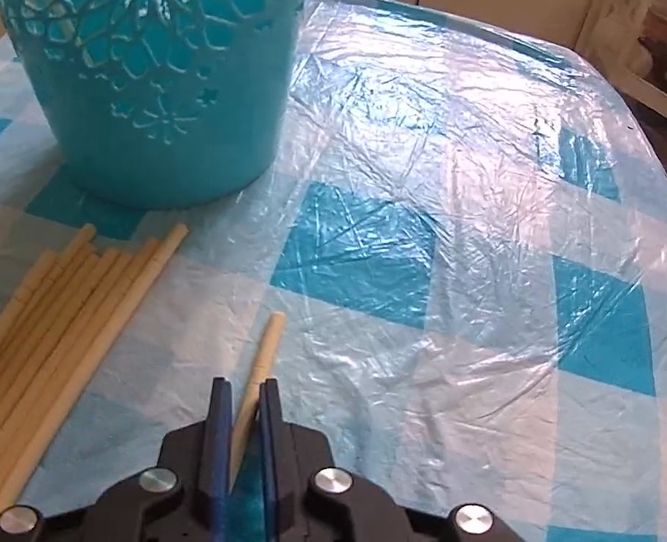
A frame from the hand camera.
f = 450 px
[request] Estimate depth: the teal cut-out basket at (149, 9). Answer in centimetres.
[reply] 9.7 cm.
[request] Is the single chopstick at (265, 347) more in the foreground than the blue-and-white checked table at (502, 248)?
[reply] Yes.
[request] What's the camera depth reading for point (499, 403)? Answer in centimetres.
[reply] 13.8 cm.
[request] depth from camera for point (76, 494)
Answer in centimetres.
[reply] 9.9 cm.
